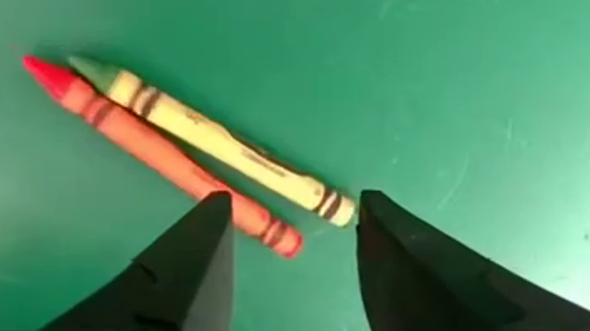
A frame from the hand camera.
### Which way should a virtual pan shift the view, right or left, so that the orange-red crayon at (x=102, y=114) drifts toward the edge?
Right.

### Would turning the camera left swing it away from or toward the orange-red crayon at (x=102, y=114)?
Toward.

